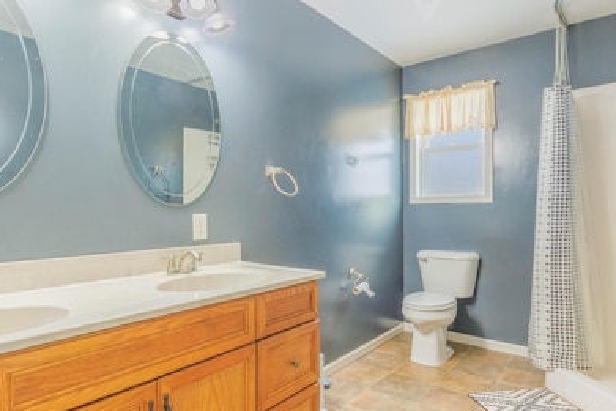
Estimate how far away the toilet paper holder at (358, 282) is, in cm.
275.6
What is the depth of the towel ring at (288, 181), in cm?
214.6
